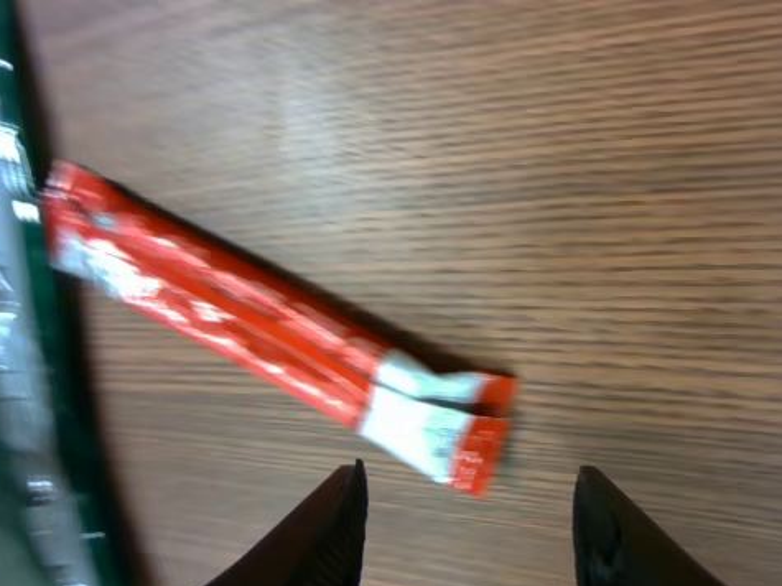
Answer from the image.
**Which direction and how far sideways to align the fingertips with the green packet near 15,295? Roughly is fine.**
14 cm to the left

**In gripper-forward terms, how far away is the green packet near 15,295 from the tips? Roughly is fine.**
about 8 cm

